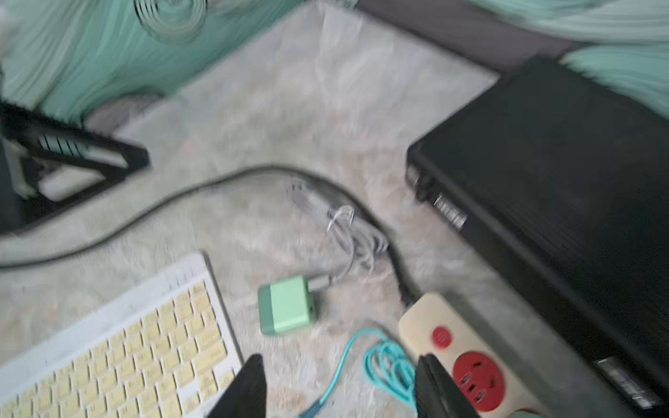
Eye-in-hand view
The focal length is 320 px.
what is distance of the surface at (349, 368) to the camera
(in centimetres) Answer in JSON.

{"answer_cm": 28.3}

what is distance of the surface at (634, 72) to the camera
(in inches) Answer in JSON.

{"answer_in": 13.6}

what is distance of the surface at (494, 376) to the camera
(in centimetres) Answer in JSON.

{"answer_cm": 24.1}

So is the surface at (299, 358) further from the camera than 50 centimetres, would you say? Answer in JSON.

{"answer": false}

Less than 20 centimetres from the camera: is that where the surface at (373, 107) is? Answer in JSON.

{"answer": false}

